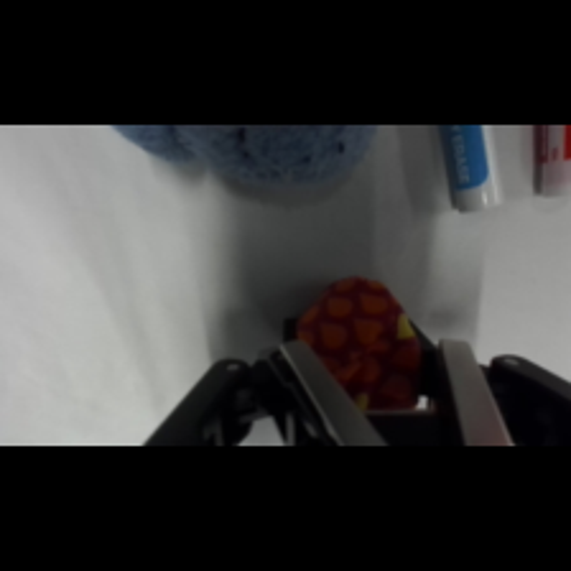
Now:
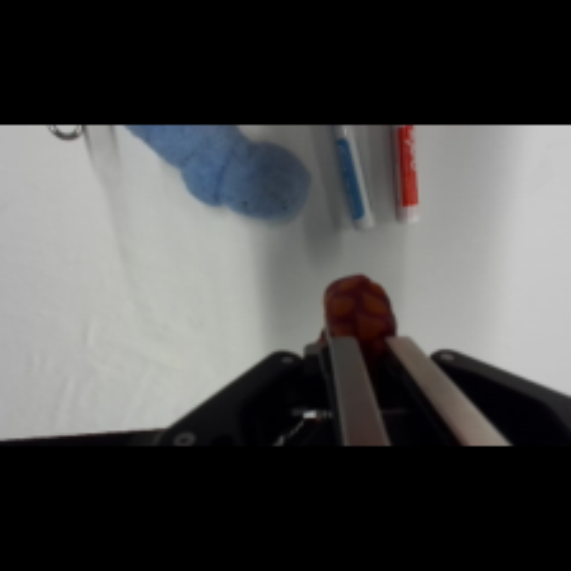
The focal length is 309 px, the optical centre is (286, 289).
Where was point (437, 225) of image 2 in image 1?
out of view
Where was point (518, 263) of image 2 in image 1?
out of view
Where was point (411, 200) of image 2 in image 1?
out of view
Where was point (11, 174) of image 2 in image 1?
out of view
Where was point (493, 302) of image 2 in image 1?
out of view
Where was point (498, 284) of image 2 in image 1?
out of view
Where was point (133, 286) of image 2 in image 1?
[25, 336]
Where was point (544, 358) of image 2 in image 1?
out of view
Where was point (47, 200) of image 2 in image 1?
out of view
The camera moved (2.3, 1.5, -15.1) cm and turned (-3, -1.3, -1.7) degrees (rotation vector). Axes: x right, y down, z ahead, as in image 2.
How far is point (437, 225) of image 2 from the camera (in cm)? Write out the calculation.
Match in image 1: out of view, so can't triangulate
Depth ~ 29.6 cm
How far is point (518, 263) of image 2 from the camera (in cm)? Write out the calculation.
Match in image 1: out of view, so can't triangulate
Depth ~ 30.7 cm
